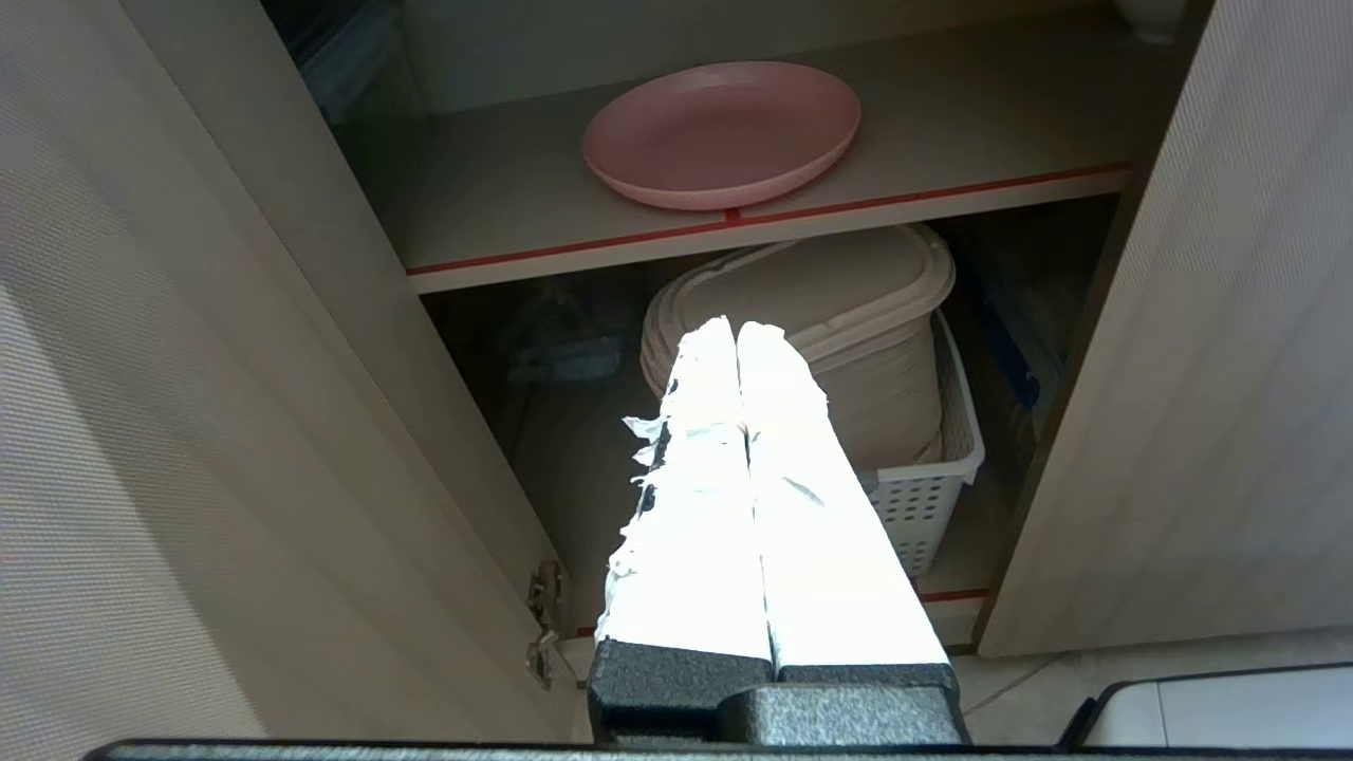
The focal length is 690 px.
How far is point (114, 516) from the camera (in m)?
0.23
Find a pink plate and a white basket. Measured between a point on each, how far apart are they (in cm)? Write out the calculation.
Pink plate: at (725, 130), depth ≈ 52.6 cm
White basket: at (913, 489), depth ≈ 58.0 cm
Difference in the image plane ≈ 32.8 cm
Depth difference = 58.0 − 52.6 = 5.4 cm
Straight-line distance = √(difference in the image plane² + depth difference²) = √(32.8² + 5.4²) = 33.2 cm
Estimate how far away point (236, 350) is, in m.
0.29
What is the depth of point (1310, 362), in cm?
38.6
